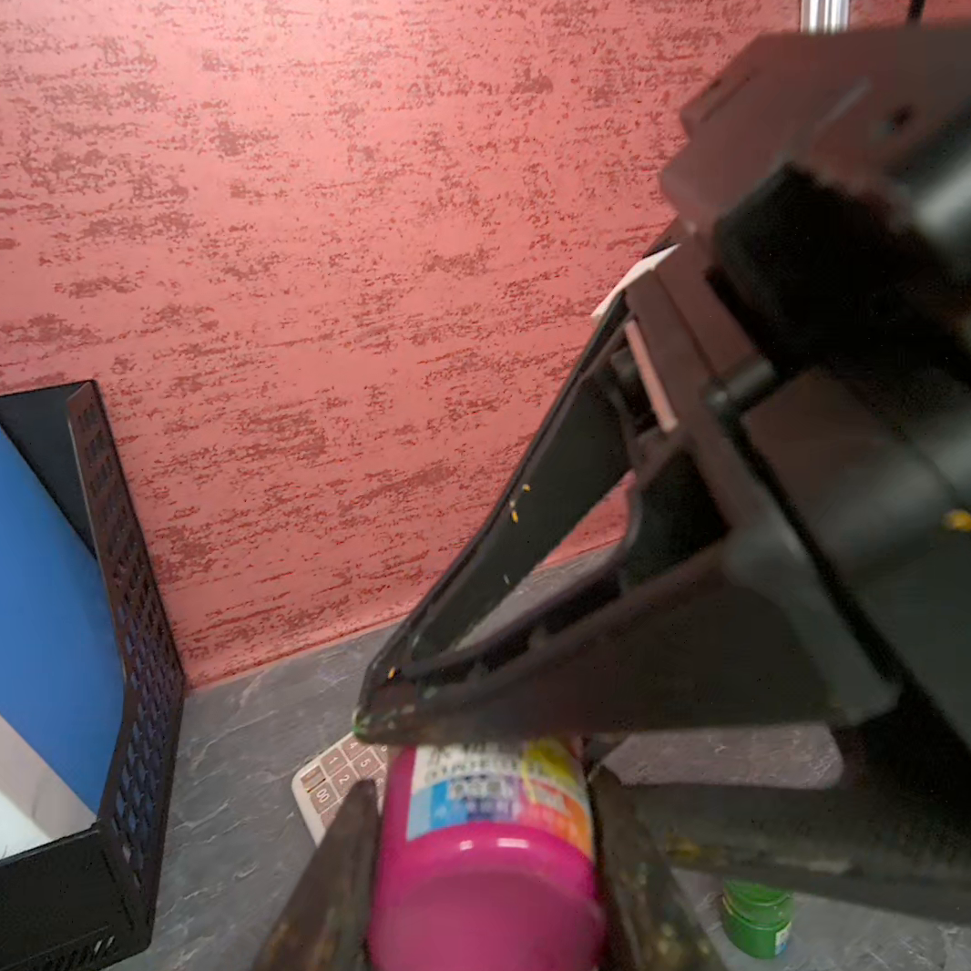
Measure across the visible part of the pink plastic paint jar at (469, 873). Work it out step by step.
True span ≈ 2.5 cm
Edges: (377, 873), (594, 873)
Span in pixels = 594 - 377 = 217 px
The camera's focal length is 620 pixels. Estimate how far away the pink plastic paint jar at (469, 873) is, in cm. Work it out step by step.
Depth = focal length × true span / span in pixels = 620 × 2.5 / 217 = 7.1 cm
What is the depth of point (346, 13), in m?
0.508
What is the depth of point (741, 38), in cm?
65.9
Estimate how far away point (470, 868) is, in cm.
6.5
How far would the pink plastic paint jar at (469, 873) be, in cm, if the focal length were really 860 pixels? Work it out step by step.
Depth = focal length × true span / span in pixels = 860 × 2.5 / 217 = 9.9 cm
